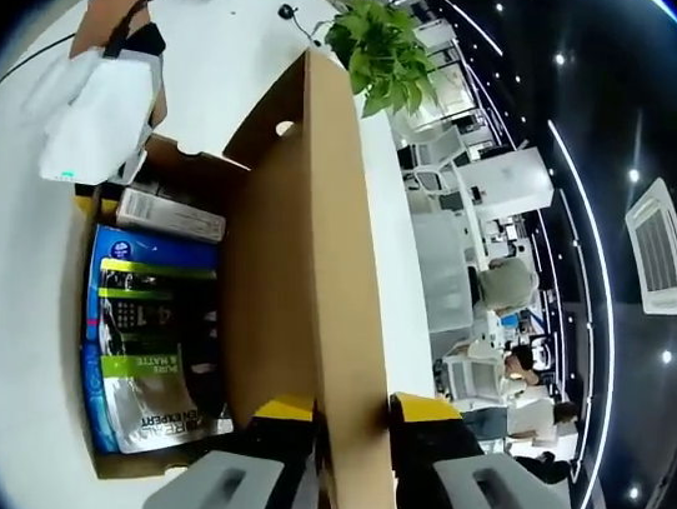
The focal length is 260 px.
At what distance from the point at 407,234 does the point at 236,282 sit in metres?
0.732

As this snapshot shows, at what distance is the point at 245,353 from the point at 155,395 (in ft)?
0.311

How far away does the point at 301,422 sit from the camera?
0.252ft

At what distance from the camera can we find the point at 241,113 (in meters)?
0.398

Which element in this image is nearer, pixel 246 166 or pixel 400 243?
pixel 246 166

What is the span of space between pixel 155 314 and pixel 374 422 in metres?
0.197

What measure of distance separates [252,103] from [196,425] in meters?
0.509

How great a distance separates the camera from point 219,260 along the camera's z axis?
25.4 cm

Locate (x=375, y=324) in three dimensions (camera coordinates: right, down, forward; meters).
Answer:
(0.015, 0.029, 0.107)

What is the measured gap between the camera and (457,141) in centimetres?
206.7

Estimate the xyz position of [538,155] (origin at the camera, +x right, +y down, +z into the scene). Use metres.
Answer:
(3.930, -2.065, 3.835)

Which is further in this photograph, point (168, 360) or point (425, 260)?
point (425, 260)

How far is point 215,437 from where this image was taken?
18.3 cm

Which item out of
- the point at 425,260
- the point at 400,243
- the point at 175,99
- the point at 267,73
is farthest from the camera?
the point at 425,260

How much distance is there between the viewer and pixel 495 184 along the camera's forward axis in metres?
4.306

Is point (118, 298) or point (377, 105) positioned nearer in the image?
point (118, 298)

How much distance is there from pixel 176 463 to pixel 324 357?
0.198 m

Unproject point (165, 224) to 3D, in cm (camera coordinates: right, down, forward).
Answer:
(-16.4, -3.2, 21.0)

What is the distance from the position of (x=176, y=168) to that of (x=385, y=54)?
1.594ft

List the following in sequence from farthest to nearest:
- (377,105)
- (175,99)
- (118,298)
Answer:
(377,105) → (175,99) → (118,298)

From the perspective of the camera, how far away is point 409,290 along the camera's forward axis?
2.515 ft

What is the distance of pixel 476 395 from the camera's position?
174.5 centimetres

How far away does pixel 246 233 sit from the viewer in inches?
8.86
